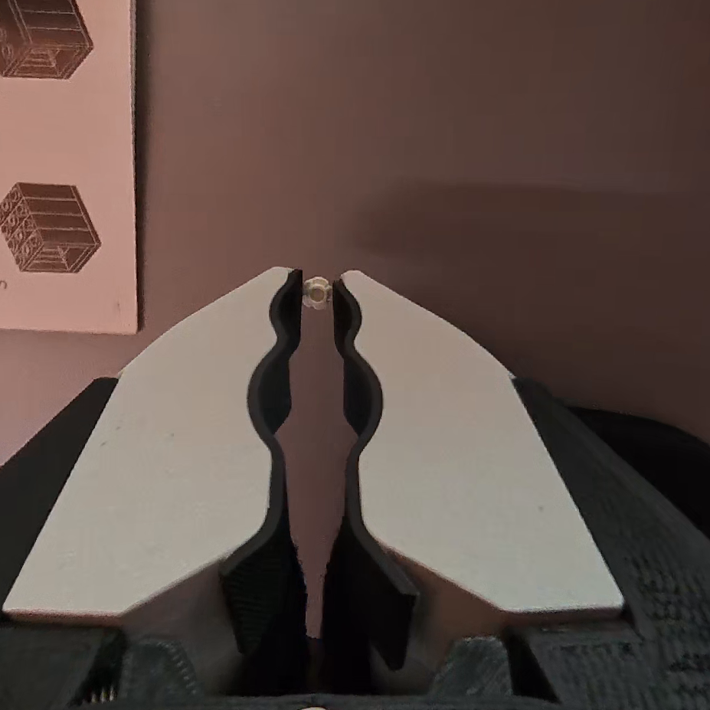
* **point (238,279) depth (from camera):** 0.175 meters
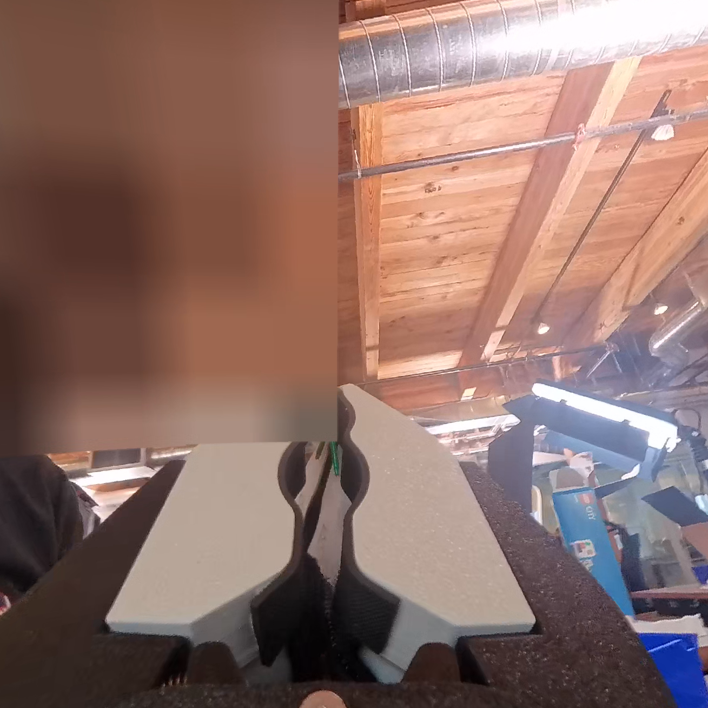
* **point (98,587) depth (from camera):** 0.061 meters
